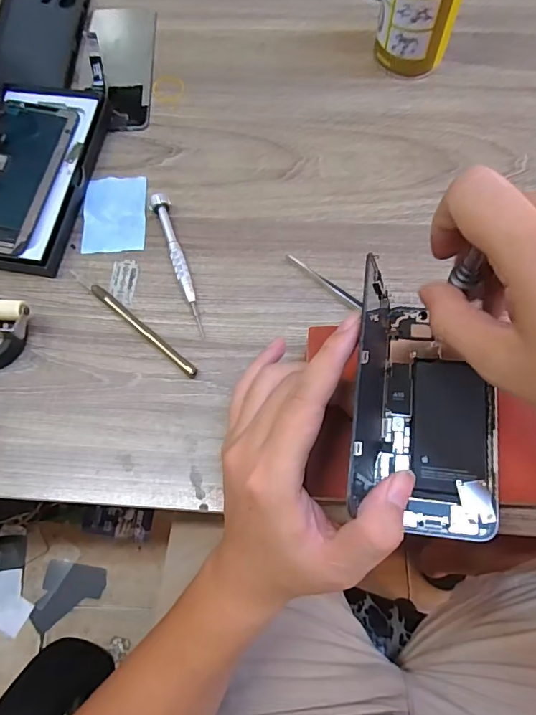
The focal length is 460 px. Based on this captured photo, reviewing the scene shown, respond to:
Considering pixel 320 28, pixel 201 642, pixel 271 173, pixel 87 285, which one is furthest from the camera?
pixel 320 28

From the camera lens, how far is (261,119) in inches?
17.23

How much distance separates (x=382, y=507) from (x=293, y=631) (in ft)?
0.923

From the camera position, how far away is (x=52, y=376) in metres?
0.353

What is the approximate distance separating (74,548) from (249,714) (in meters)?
0.748

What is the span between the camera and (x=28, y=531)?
993 millimetres

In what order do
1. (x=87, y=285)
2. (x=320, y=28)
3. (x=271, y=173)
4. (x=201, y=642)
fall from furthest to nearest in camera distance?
(x=320, y=28)
(x=271, y=173)
(x=87, y=285)
(x=201, y=642)

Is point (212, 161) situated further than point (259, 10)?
No

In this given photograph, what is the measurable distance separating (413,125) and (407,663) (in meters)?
0.529

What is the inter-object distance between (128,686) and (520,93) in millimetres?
580

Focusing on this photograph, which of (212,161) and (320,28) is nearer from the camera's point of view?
(212,161)

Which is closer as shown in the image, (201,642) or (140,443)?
(201,642)

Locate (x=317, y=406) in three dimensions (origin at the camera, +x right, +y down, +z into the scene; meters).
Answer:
(0.025, 0.026, 0.233)

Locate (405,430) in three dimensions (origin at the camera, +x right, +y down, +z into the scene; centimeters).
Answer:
(8.6, 4.6, 28.3)

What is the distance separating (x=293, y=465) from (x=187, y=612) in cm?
13.9

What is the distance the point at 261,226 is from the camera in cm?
39.3

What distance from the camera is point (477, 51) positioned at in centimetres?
45.8

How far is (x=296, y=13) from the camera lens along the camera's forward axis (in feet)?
1.606

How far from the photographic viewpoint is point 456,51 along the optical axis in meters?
0.460

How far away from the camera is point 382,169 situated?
413 millimetres

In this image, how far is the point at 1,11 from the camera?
47.7cm

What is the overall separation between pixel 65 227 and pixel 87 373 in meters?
0.128

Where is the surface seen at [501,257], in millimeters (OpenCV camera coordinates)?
(92, -39, 185)
